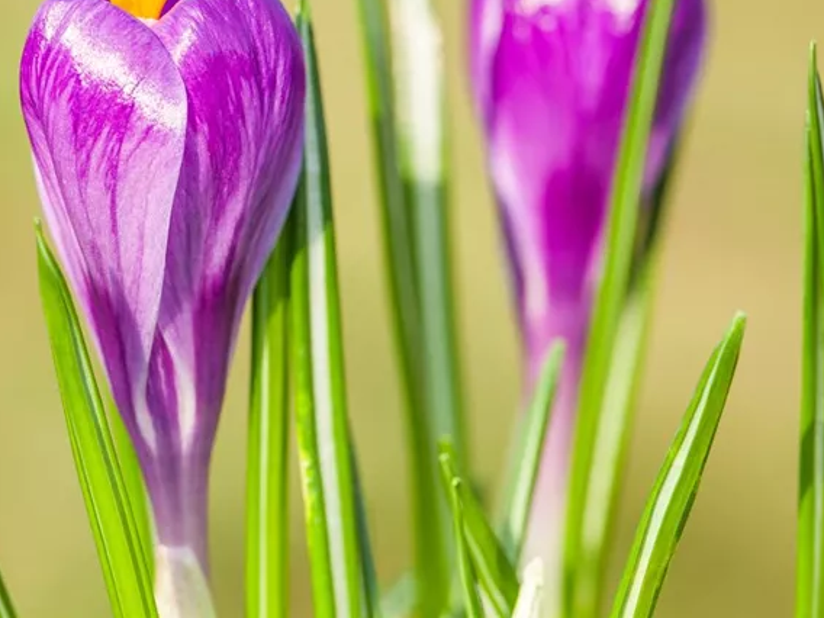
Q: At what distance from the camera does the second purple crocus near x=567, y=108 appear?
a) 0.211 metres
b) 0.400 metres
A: a
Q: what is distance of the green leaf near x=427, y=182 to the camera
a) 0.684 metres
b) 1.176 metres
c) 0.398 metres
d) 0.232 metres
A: d
